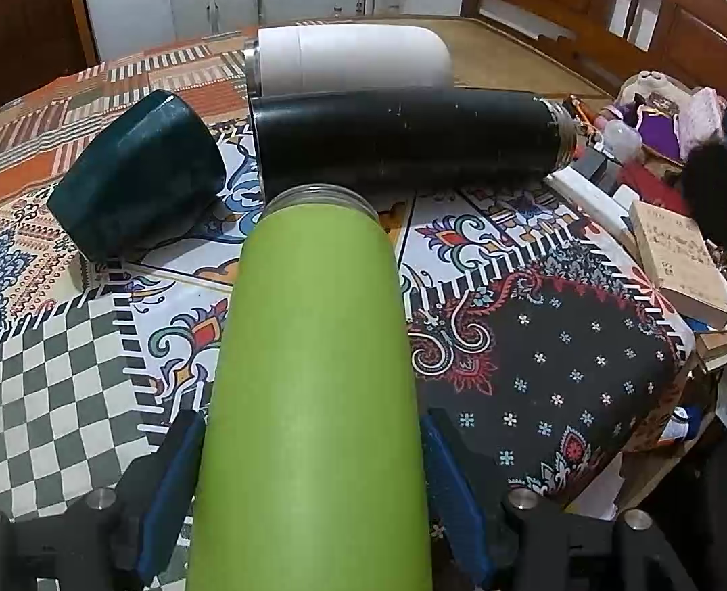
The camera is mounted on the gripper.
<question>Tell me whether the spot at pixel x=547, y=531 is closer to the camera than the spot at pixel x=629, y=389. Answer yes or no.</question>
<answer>yes</answer>
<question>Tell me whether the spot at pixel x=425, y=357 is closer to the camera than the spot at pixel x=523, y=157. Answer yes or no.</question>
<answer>yes</answer>
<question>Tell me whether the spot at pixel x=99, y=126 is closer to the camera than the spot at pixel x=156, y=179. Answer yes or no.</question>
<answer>no</answer>
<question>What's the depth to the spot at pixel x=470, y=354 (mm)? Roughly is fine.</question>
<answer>I'd say 178 mm.</answer>
